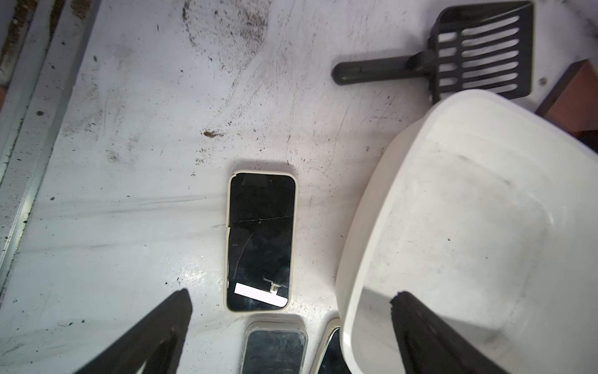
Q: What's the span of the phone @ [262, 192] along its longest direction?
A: approx. 0.152 m
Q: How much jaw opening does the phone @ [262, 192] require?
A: approx. 0.073 m
